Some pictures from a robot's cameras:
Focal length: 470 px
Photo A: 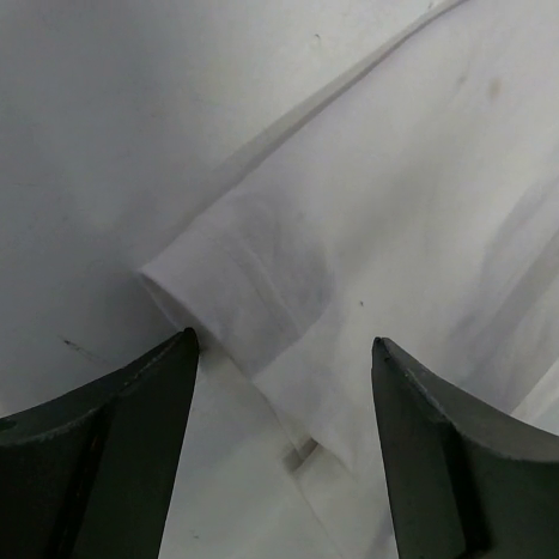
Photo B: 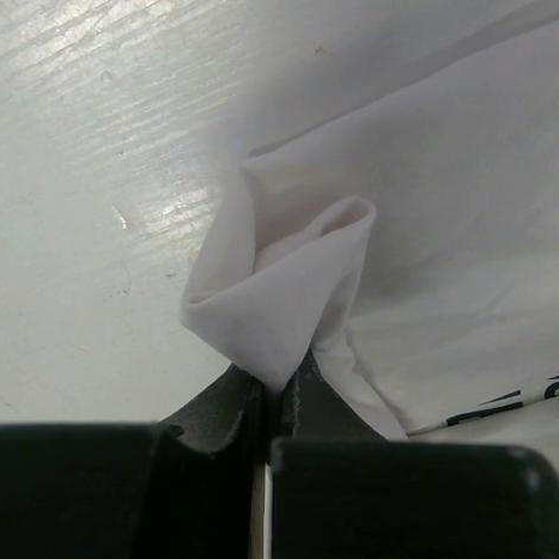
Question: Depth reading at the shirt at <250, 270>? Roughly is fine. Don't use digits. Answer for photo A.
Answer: Fifteen centimetres.

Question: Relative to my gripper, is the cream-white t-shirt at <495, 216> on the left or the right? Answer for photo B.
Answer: Right.

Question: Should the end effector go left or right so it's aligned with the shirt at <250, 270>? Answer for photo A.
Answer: Left.

